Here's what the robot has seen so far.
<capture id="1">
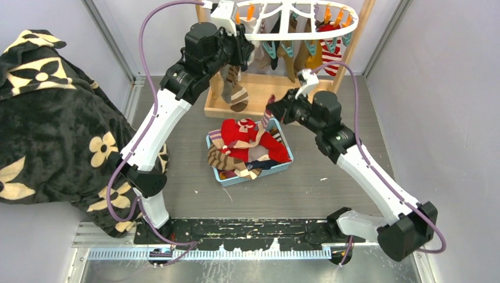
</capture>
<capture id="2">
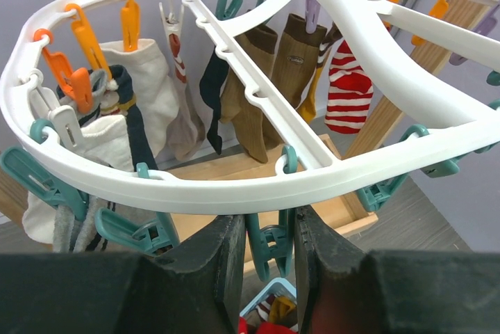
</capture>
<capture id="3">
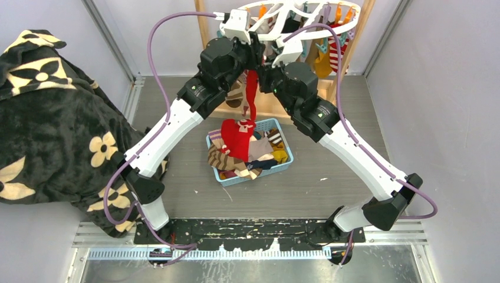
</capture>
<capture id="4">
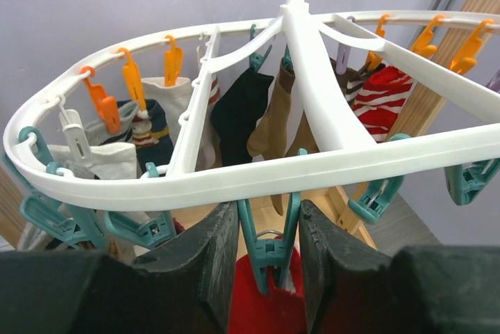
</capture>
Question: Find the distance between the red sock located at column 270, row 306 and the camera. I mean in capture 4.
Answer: 15.6 cm.

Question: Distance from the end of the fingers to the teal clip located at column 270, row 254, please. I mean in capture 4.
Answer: Distance is 2.4 cm.

